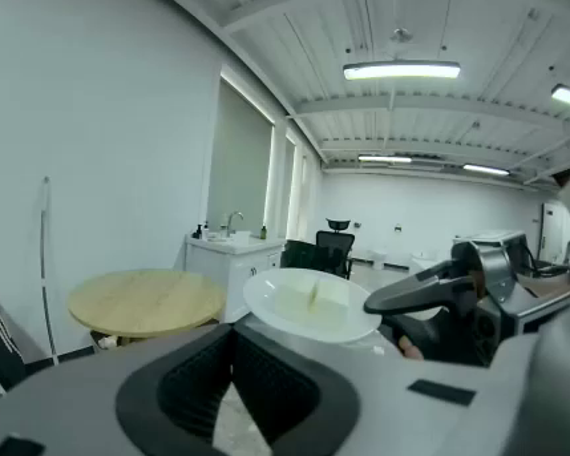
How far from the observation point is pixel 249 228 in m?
2.63

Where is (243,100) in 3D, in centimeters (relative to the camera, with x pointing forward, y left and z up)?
(222.6, 44.4, 159.9)

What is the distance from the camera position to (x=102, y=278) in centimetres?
59.9

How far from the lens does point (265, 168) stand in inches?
113.96

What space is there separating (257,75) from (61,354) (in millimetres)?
3117

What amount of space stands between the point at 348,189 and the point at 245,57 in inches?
164.55

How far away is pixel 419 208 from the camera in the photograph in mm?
4831

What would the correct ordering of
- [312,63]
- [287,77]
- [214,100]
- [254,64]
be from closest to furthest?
[214,100]
[254,64]
[312,63]
[287,77]

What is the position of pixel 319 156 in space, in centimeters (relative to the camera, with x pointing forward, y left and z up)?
(518.6, -93.9, 184.9)

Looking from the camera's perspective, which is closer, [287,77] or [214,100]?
[214,100]

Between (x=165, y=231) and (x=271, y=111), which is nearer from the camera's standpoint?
(x=165, y=231)

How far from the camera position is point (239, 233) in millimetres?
2065

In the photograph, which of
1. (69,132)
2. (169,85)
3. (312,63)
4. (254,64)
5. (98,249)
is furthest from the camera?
(312,63)

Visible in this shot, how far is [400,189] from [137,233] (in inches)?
219.51

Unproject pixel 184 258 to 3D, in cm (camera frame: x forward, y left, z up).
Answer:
(148.6, 81.4, -25.7)

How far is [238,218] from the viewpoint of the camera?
2139mm

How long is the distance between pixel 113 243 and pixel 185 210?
626 mm

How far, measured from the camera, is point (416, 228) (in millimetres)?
4852

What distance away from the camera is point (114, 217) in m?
0.92

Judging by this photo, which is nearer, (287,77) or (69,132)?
(69,132)

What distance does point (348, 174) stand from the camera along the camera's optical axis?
529.6 centimetres

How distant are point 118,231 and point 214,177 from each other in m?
1.11

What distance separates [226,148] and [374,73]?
1707 millimetres
